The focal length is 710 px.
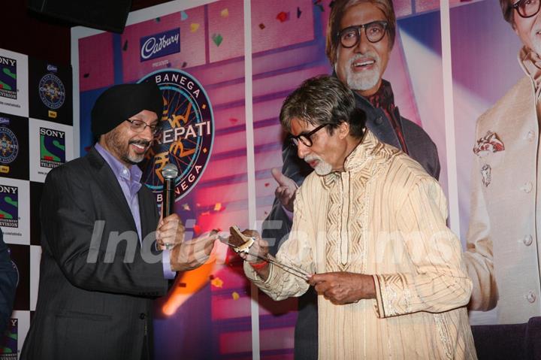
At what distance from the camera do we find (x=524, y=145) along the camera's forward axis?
4.07 m

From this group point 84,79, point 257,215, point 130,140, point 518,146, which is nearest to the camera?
point 130,140

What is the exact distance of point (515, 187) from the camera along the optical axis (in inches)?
160

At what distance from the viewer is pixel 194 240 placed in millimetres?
3088

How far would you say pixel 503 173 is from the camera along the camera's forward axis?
13.5 ft

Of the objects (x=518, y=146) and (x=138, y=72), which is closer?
(x=518, y=146)

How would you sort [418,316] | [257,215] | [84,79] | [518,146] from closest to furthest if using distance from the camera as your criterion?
[418,316]
[518,146]
[257,215]
[84,79]

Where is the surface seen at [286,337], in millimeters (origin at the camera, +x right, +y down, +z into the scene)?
(109, 1066, 4777)

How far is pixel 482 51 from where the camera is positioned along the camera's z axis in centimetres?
429

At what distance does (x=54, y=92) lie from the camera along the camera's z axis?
589 centimetres

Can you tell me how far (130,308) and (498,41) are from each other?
264 cm

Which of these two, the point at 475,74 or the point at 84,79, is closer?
the point at 475,74

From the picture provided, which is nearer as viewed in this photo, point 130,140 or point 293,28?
point 130,140

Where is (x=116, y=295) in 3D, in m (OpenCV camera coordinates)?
(-0.71, 0.53, 3.23)

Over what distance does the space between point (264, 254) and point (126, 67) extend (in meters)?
3.40

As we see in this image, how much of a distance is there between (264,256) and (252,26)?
9.09 feet

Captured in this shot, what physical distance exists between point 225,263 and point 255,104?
1.18 meters

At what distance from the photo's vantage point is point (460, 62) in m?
4.37

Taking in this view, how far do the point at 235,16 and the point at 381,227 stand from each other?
3.03 metres

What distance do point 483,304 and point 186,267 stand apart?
1.93 m

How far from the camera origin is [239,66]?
17.3 ft

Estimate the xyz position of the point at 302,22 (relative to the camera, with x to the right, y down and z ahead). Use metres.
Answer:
(0.23, -1.11, 5.00)

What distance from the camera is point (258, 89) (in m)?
5.13
